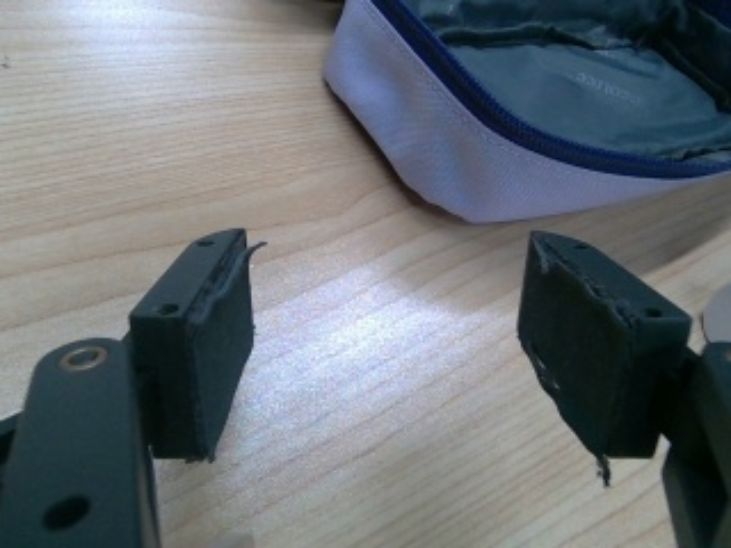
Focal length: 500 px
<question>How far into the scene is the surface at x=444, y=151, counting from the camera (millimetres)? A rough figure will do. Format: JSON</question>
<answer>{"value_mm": 146}</answer>
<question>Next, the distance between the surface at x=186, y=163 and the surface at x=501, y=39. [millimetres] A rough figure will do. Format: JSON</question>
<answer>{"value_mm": 164}</answer>
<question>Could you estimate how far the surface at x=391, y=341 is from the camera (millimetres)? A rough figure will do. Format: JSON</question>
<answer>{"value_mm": 138}</answer>
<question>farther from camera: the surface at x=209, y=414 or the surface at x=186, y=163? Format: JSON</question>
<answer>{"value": "surface at x=186, y=163"}</answer>
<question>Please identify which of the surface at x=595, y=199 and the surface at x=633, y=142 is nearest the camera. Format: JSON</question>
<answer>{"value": "surface at x=595, y=199"}</answer>
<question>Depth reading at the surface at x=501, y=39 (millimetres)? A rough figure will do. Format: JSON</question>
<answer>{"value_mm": 234}</answer>
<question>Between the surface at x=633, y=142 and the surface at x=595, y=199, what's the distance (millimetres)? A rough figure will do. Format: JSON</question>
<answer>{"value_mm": 74}</answer>
